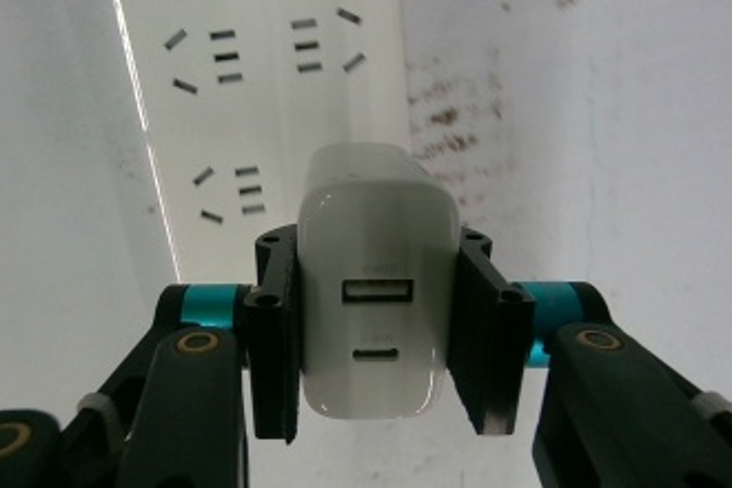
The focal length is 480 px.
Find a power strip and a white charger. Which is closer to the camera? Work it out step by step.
Power strip: pixel (271, 78), depth ≈ 15.1 cm
White charger: pixel (378, 216), depth ≈ 9.0 cm
Depths: 9.0 < 15.1
Closer: white charger
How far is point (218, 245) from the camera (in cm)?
16.5
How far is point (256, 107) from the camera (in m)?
0.15
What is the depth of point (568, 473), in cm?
7.0
